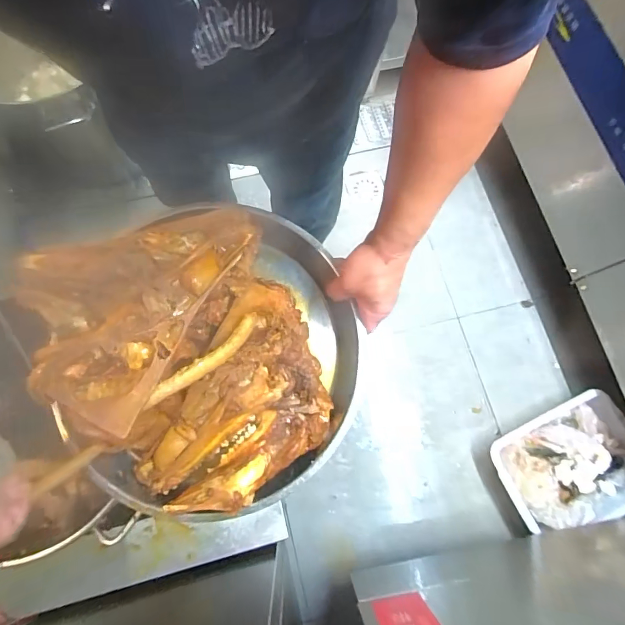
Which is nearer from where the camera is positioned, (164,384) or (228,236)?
(164,384)

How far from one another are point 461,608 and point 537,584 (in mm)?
163

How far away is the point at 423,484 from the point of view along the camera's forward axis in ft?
3.385

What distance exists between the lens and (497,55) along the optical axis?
0.276 metres

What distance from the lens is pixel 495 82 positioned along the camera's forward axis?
0.961 feet

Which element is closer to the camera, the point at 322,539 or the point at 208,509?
the point at 208,509

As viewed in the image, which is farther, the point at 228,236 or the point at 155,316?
the point at 228,236

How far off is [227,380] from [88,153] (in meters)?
1.021

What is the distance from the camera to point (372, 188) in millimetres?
1262

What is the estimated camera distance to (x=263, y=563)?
0.802 meters

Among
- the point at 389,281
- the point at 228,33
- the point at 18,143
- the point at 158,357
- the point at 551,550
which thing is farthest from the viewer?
the point at 18,143

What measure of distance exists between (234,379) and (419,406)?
2.547ft

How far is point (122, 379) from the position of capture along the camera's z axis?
0.385 metres

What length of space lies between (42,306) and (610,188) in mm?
1052

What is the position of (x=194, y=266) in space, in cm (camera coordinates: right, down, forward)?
(-12.7, -5.0, 41.7)

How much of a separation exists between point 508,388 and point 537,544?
34.8 cm

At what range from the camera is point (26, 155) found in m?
1.022

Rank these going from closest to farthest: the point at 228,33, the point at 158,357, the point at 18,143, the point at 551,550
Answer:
1. the point at 228,33
2. the point at 158,357
3. the point at 551,550
4. the point at 18,143

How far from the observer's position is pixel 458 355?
1.132m

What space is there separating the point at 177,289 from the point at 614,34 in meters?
0.968

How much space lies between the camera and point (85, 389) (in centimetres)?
36.4

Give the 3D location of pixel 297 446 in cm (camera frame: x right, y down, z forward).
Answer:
(-1.7, 13.6, 42.6)

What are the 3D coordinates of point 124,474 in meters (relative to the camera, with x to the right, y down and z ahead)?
(-0.205, 0.173, 0.439)
